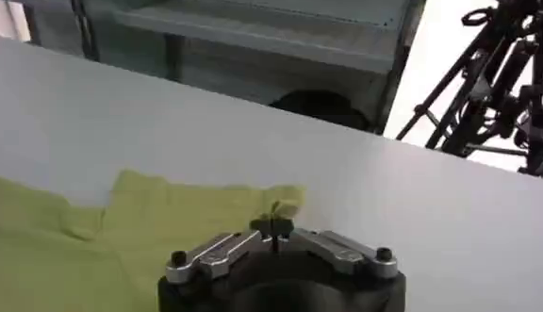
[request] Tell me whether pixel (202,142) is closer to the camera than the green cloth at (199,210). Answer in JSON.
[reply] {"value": false}
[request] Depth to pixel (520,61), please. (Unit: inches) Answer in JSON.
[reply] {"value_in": 27.8}
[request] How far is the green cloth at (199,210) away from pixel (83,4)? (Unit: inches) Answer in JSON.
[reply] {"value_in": 40.2}
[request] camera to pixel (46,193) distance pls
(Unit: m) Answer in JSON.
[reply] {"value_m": 0.228}
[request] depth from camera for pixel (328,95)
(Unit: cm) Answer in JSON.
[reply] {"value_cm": 102.6}
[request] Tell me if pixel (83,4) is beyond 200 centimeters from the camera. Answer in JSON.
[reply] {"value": false}
